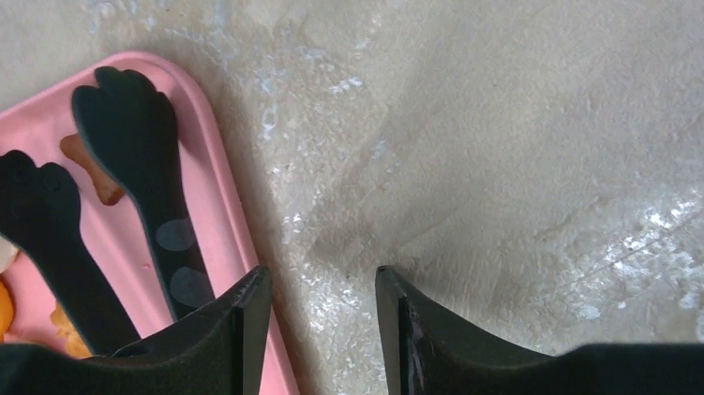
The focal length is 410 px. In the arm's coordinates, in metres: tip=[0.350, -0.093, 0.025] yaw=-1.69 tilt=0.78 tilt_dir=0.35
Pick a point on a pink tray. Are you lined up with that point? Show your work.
Pink tray: at (31, 126)
Going straight down, the gripper lands at: (335, 264)
Error right in the picture ≈ -0.157 m
Error up in the picture ≈ 0.055 m
Picture right, in the arm's axes = (cos(yaw), sin(yaw)) = (cos(-1.69), sin(-1.69)) = (-0.119, -0.993)
Picture up, in the arm's axes = (-sin(yaw), cos(yaw)) = (0.993, -0.119)
Move = error right * picture right + error up * picture up = -0.157 * (-0.119, -0.993) + 0.055 * (0.993, -0.119) = (0.073, 0.149) m
Goal = tip + move = (0.350, -0.093) + (0.073, 0.149) = (0.423, 0.056) m
Distance to move = sqrt(0.073^2 + 0.149^2) = 0.166 m
Lined up (within 0.02 m)? 0.166 >= 0.02, so no
